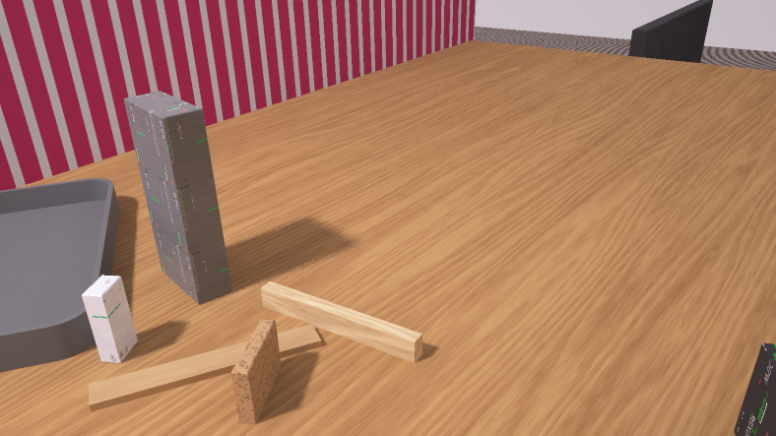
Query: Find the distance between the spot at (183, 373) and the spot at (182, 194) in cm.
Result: around 13.3 centimetres
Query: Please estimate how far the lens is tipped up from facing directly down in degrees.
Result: around 64 deg
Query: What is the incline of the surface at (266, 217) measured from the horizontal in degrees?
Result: around 0 deg
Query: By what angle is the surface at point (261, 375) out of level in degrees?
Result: around 90 deg
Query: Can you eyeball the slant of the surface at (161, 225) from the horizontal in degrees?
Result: around 90 deg
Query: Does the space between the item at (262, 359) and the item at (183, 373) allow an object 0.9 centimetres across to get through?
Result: no
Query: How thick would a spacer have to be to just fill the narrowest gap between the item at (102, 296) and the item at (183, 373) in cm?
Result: around 2.1 centimetres
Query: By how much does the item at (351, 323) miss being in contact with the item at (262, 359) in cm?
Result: around 5.2 centimetres
